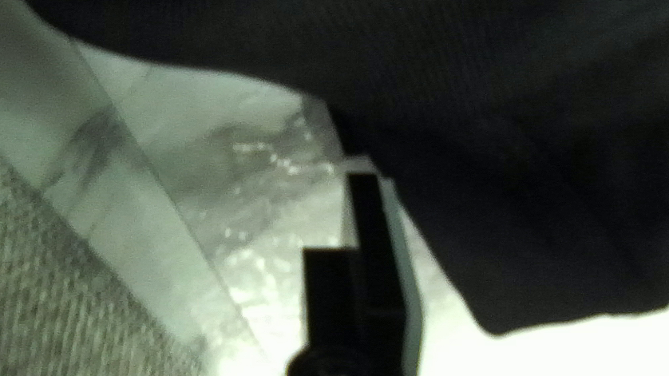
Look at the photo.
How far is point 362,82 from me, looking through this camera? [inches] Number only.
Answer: 5.2
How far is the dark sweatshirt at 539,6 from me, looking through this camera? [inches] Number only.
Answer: 4.9
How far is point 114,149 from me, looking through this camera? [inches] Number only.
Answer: 6.5
